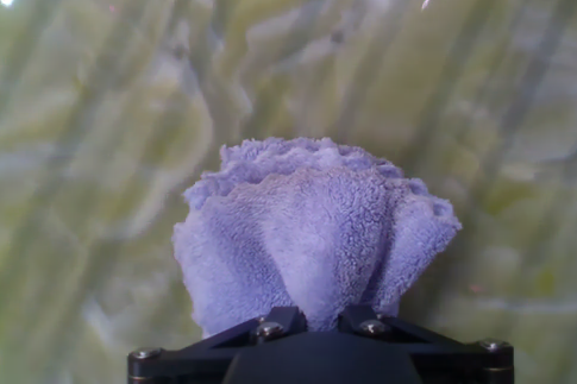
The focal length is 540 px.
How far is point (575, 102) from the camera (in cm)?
28.7
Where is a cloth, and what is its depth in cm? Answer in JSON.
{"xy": [313, 233], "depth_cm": 17.7}
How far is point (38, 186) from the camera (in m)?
0.271
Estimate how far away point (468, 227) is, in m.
0.283
